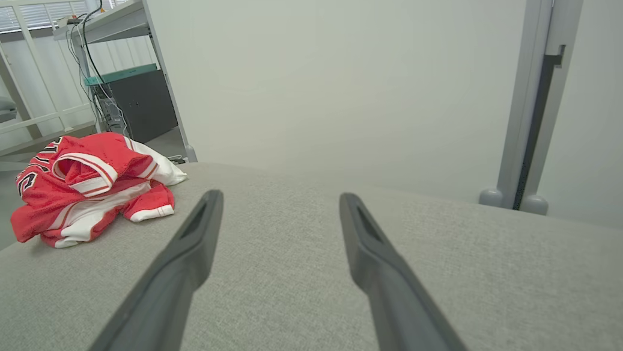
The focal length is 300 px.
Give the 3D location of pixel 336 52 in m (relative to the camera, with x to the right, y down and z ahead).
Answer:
(0.053, -0.266, 0.647)

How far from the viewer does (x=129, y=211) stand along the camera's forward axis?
0.382 m

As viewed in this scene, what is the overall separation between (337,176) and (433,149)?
245 millimetres

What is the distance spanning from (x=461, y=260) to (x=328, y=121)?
0.520m

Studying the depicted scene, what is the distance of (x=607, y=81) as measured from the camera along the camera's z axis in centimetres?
45.3

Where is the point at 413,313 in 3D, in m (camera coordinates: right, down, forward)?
(0.022, 0.030, 0.065)

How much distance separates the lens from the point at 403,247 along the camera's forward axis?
285 mm

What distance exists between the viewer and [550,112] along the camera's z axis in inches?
19.94

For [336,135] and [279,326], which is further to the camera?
[336,135]

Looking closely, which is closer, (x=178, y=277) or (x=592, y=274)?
(x=178, y=277)

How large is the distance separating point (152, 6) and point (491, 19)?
3.012ft

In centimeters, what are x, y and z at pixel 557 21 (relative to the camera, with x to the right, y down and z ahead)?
(36.7, -22.9, 45.9)

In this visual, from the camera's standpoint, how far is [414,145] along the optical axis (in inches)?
25.40

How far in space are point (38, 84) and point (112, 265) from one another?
2904 mm

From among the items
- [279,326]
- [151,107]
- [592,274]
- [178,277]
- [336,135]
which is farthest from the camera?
[151,107]

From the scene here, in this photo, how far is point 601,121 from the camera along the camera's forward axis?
0.477 m

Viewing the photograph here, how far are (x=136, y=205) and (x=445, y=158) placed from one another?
573mm

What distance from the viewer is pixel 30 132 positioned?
2198 millimetres

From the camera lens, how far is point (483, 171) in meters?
0.596

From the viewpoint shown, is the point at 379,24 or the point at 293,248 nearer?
the point at 293,248

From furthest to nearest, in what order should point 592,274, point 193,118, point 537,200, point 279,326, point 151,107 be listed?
point 151,107 > point 193,118 > point 537,200 > point 592,274 > point 279,326

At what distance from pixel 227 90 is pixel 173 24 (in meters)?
0.271

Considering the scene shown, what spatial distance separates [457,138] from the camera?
23.49 inches
